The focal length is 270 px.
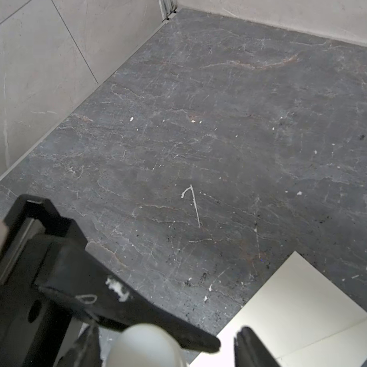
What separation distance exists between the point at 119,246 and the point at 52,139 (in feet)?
1.00

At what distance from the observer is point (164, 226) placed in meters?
0.40

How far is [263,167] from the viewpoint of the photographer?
0.41 metres

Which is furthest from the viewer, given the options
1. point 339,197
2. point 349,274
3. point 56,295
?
point 339,197

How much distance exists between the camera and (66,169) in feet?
1.67

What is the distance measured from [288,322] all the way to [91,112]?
508mm

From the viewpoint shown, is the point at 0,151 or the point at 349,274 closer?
the point at 349,274

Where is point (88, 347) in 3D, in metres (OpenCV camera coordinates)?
(-0.028, 0.044, 0.076)

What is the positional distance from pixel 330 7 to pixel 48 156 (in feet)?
1.95

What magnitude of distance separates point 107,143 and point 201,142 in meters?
0.19

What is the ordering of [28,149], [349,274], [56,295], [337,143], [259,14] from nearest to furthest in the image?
[56,295] < [349,274] < [337,143] < [259,14] < [28,149]

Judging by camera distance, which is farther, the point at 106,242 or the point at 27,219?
the point at 106,242

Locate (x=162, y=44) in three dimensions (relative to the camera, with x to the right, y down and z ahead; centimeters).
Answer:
(-5.3, -30.9, 63.9)

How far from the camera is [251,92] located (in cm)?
49.3

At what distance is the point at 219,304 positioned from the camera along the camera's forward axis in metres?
0.33

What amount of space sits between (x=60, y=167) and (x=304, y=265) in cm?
44.2

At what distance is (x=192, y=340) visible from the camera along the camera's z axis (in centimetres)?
11.3

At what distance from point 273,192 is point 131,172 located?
233 millimetres

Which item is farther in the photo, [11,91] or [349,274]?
[11,91]

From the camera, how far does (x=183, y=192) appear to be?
42.2 centimetres

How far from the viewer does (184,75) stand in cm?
56.3

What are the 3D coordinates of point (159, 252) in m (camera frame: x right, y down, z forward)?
(-0.035, 0.093, 0.380)

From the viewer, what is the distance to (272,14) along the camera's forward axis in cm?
57.5
